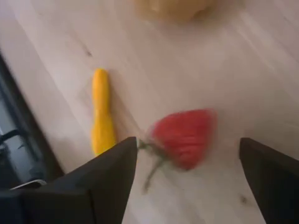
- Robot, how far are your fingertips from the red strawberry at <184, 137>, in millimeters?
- 6 millimeters
